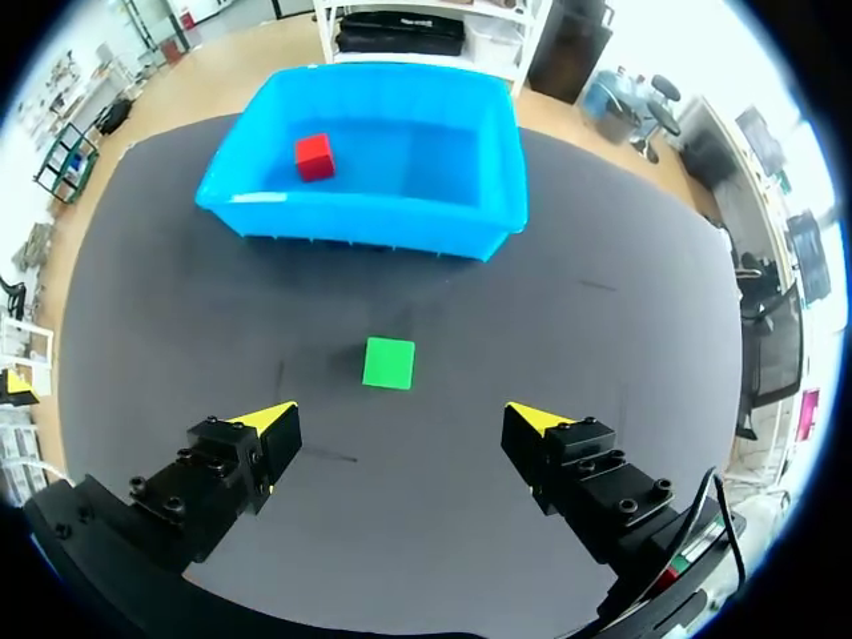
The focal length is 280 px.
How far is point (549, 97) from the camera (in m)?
1.238
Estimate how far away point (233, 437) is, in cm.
6.5
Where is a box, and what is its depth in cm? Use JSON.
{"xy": [358, 220], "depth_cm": 17.5}
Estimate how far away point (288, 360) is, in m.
0.197
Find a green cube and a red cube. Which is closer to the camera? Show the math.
Green cube: pixel (388, 361), depth ~ 17.2 cm
Red cube: pixel (314, 155), depth ~ 20.0 cm
Depths: 17.2 < 20.0
Closer to the camera: green cube
